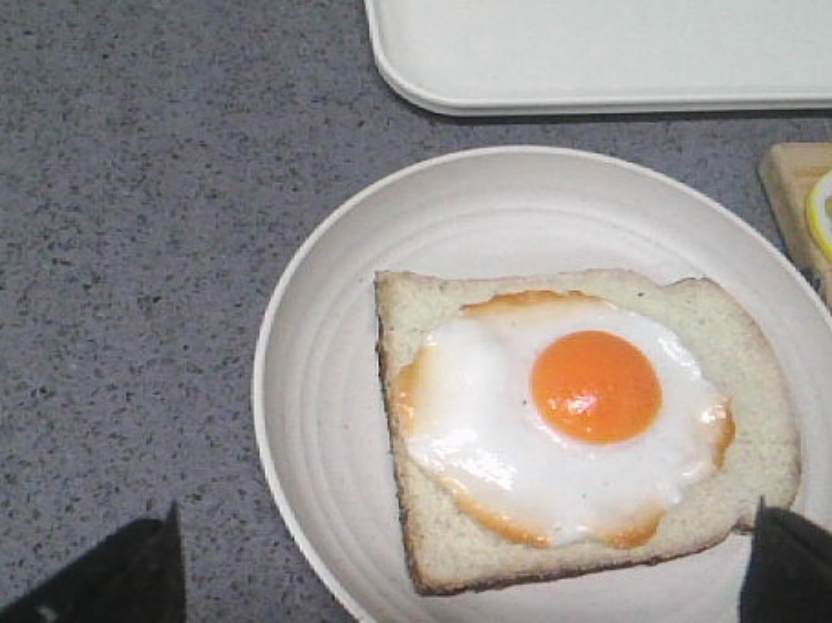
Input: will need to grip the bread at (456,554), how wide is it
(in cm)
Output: Roughly 13.5 centimetres.
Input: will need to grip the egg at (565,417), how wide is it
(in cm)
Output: Roughly 8.9 centimetres.
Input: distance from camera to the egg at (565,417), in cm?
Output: Looks like 27.8 centimetres.
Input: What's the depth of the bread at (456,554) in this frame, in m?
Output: About 0.261 metres from the camera.
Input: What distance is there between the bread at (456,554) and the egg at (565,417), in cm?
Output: The distance is about 5.4 centimetres.
